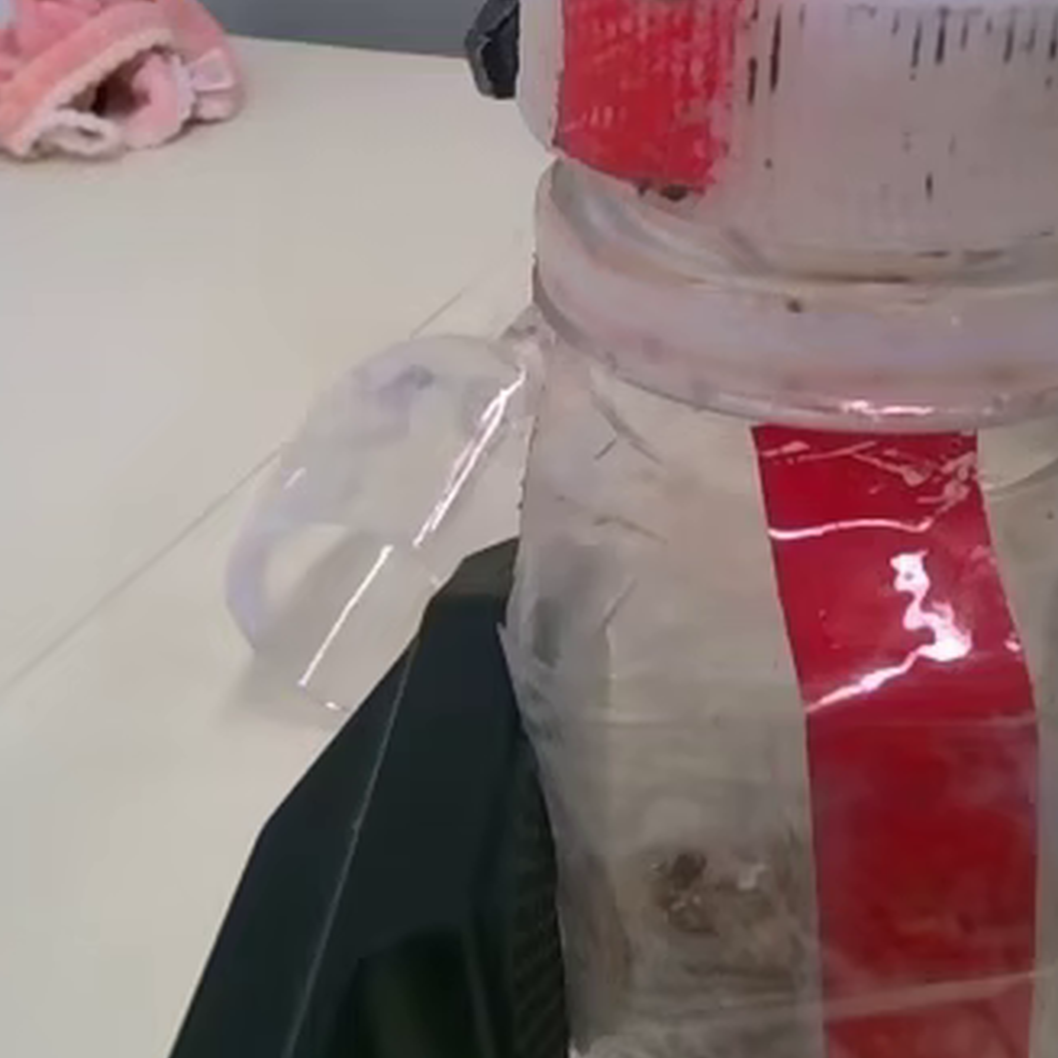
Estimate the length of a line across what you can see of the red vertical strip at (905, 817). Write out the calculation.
Physical size ≈ 1.1 cm
Edges: (812, 827), (1037, 805)
Size in pixels = √((1037 − 812)² + (827 − 805)²) = 226 px
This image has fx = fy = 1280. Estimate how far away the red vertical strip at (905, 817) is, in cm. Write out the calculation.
Distance from the camera = focal length × physical size / size in pixels = 1280 × 1.1 / 226 = 6.2 cm
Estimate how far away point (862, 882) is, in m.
0.064
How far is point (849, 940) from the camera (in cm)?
6.5
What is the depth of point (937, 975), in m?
0.066
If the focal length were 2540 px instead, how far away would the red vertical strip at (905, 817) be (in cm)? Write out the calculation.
Distance from the camera = focal length × physical size / size in pixels = 2540 × 1.1 / 226 = 12.4 cm
